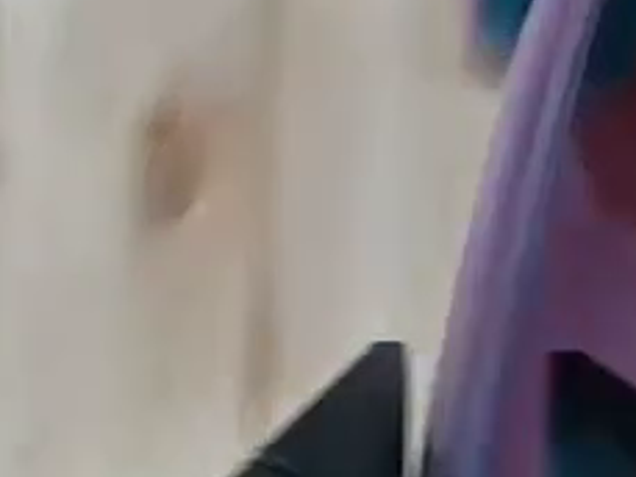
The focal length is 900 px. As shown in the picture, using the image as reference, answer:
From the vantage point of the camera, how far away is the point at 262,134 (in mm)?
281

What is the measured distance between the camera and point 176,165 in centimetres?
27.6

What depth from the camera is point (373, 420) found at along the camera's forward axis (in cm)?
8.4

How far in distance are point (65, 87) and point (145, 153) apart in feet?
0.096

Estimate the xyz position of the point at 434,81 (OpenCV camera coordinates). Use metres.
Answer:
(0.039, -0.052, 0.294)

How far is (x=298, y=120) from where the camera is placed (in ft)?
0.932

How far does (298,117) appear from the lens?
0.284 meters

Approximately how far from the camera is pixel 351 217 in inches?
11.27

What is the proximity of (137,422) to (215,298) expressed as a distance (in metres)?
0.043

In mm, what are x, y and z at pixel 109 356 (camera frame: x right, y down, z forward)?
(-60, 34, 269)

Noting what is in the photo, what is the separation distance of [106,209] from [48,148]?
0.078 ft

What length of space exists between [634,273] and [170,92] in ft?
0.596

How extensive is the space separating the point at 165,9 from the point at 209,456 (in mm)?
135

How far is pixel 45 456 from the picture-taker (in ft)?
0.867

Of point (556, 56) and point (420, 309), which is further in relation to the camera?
point (420, 309)

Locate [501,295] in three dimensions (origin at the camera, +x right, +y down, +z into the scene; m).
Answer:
(0.019, 0.006, 0.090)

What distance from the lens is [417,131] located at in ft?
0.959

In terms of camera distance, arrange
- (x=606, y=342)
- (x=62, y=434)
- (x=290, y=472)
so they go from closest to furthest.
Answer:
(x=290, y=472) → (x=606, y=342) → (x=62, y=434)

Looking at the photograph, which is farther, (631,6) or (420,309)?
(420,309)

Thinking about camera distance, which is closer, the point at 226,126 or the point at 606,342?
the point at 606,342

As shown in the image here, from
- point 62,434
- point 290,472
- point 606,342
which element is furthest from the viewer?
point 62,434

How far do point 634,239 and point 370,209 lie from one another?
166 millimetres

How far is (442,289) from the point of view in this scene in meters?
0.291
